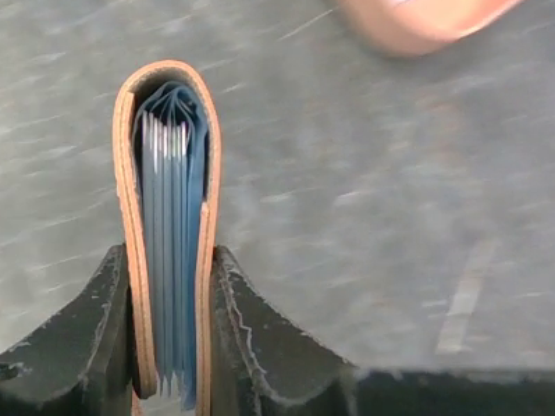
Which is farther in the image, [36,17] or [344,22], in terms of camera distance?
[344,22]

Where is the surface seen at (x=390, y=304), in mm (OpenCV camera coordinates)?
(58, 51, 333)

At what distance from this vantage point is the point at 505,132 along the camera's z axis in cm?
36.7

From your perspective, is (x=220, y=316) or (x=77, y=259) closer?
(x=220, y=316)

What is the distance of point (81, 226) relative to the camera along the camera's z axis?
282 mm

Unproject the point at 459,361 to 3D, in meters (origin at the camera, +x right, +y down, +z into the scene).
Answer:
(0.095, 0.082, 0.344)

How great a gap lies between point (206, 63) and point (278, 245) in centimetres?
10.2

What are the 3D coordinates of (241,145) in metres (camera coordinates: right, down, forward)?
(-0.020, -0.032, 0.313)

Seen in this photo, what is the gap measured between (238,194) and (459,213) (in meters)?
0.127

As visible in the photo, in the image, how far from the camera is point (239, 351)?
8.4 centimetres

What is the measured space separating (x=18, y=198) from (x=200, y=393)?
18.5 centimetres

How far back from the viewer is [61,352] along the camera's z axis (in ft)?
0.256

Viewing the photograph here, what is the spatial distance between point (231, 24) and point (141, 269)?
22.6 centimetres

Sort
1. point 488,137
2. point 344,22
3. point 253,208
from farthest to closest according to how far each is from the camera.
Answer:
point 488,137
point 344,22
point 253,208

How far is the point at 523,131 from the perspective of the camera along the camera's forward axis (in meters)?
0.371

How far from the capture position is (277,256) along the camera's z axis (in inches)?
12.37

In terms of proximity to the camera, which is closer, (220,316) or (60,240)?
(220,316)

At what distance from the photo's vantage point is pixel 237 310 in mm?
100

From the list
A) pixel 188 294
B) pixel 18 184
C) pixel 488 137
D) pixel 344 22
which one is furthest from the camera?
pixel 488 137

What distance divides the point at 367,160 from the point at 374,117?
25mm

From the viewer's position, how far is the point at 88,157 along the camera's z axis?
0.285 metres

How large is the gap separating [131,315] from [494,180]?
293 millimetres

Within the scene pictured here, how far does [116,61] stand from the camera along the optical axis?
0.294 m
